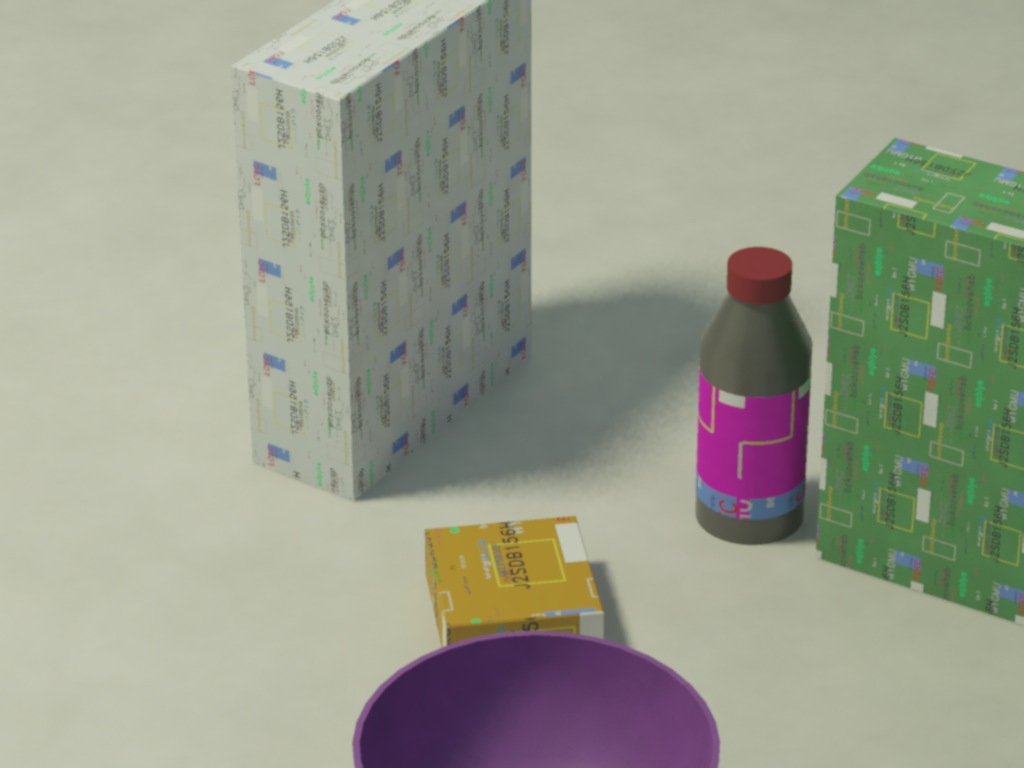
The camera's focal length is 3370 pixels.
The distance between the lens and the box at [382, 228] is 5.2 ft.
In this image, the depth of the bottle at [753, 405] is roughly 5.1 ft.
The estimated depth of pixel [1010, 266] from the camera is 4.8 ft.
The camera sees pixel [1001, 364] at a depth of 4.9 ft.
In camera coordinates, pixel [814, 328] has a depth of 5.8 ft.
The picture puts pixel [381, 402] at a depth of 5.3 ft.
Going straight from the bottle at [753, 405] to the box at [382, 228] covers 0.6 ft.
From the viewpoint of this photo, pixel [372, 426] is 5.3 ft away.
